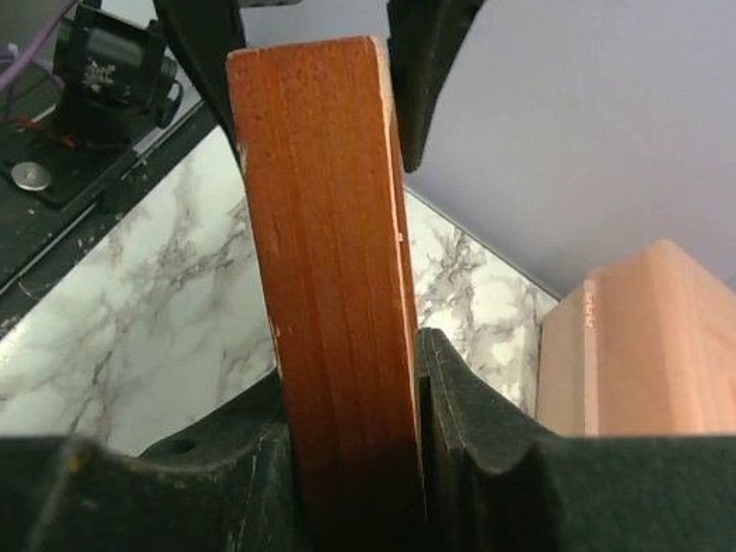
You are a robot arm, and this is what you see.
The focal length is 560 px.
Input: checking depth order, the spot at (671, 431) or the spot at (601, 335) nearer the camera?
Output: I'd say the spot at (671, 431).
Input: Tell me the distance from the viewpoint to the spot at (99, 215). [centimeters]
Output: Roughly 51.9 cm from the viewpoint.
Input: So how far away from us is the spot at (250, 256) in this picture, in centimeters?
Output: Approximately 58.2 cm.
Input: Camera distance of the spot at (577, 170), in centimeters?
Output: I'd say 75.3 cm.
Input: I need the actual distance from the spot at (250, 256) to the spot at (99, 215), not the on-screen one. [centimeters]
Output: About 14.4 cm, straight-line.
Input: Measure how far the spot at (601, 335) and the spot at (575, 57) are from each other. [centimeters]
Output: Looks like 33.8 cm.
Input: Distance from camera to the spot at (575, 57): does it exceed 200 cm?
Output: no
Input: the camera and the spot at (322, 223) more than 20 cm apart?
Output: no
